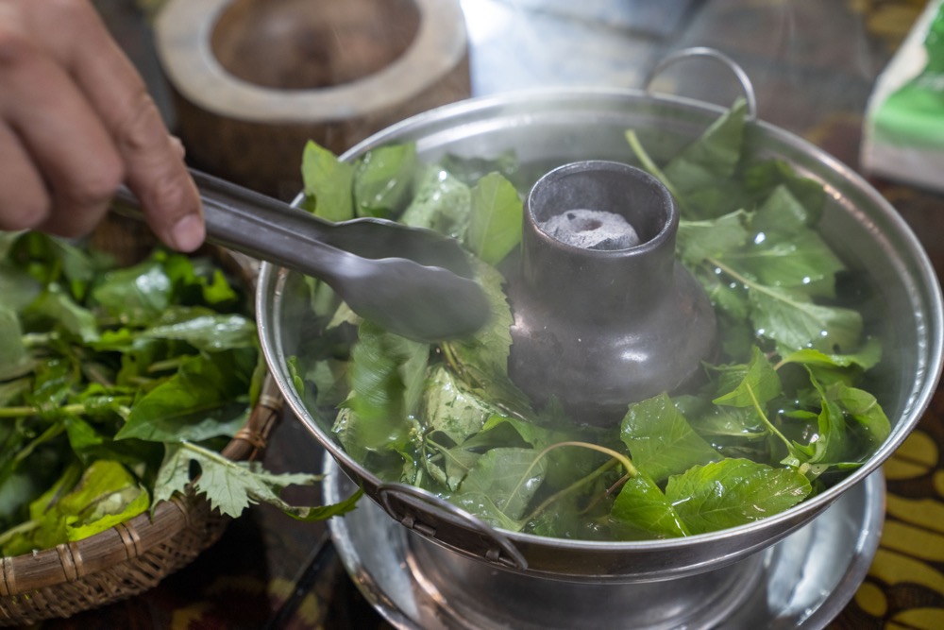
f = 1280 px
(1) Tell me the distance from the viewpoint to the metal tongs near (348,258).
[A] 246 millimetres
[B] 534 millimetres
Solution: B
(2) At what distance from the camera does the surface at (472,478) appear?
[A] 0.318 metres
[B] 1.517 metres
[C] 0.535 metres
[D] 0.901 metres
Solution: C
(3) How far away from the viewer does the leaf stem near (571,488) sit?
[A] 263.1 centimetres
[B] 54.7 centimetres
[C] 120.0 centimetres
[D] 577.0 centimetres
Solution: B
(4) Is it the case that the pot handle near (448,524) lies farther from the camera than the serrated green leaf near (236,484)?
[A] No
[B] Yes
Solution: A
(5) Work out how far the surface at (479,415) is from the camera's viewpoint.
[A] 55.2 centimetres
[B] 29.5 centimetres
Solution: A
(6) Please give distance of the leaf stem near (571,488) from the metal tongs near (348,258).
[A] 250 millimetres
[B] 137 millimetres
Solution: B
